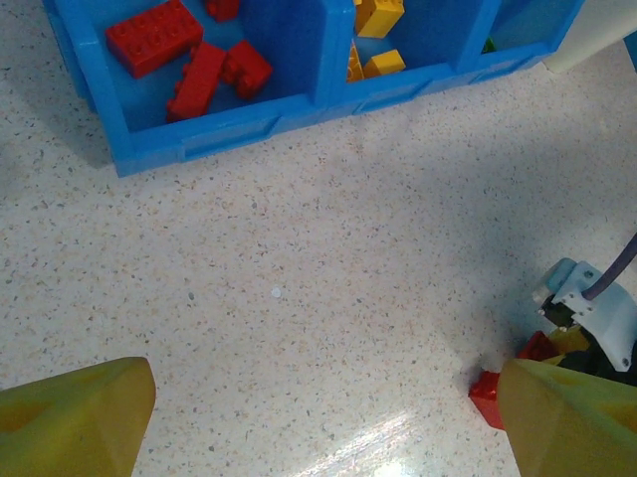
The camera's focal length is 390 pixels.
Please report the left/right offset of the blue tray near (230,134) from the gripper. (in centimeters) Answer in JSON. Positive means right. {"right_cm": -6.7}
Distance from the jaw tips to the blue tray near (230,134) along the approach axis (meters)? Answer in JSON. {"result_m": 0.206}
